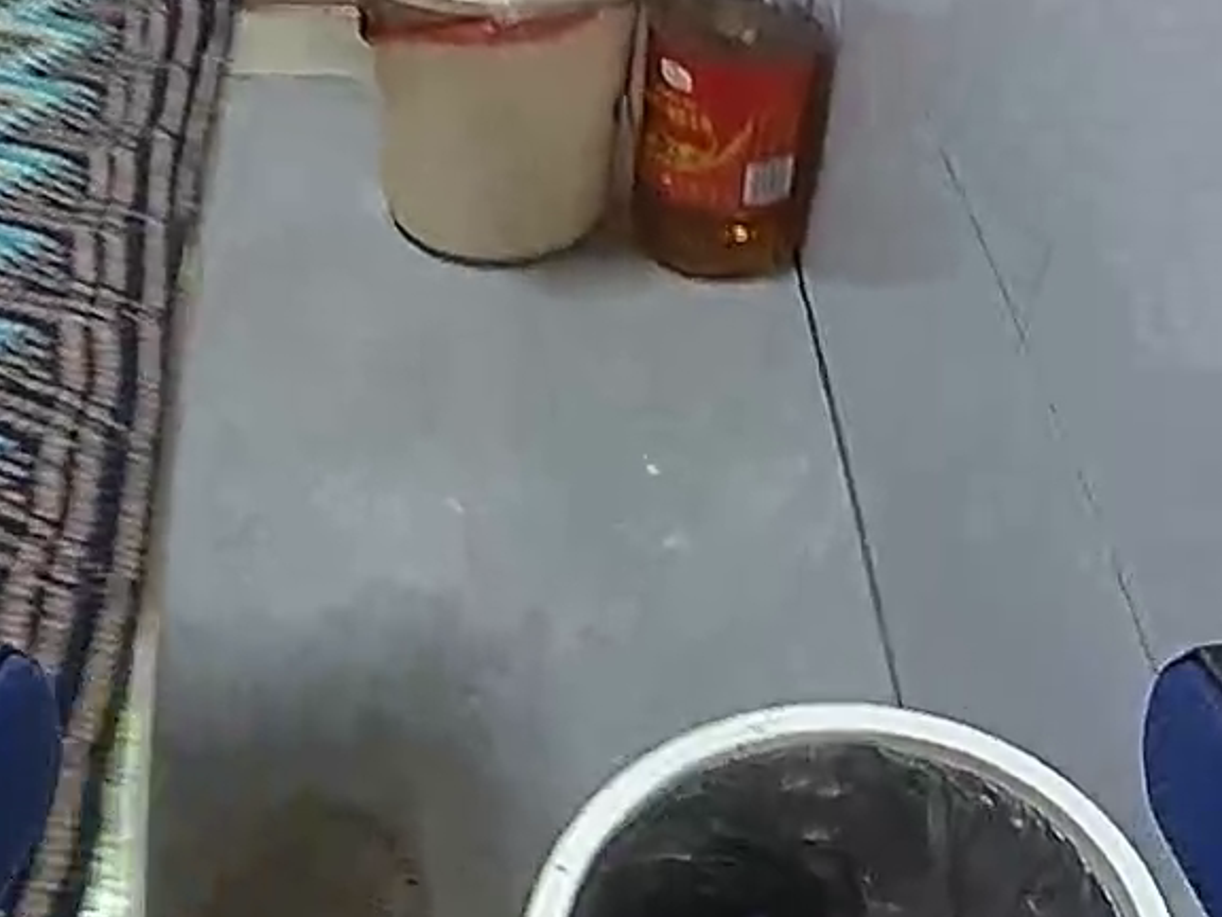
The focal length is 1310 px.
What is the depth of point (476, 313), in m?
1.12
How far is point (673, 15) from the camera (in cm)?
108.7
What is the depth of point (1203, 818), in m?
0.10
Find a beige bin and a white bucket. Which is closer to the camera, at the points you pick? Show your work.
Beige bin: at (489, 181), depth ≈ 111.6 cm
White bucket: at (783, 737), depth ≈ 49.7 cm
Depths: 49.7 < 111.6
Answer: white bucket
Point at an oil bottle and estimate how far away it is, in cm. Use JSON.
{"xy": [735, 39], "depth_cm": 106.9}
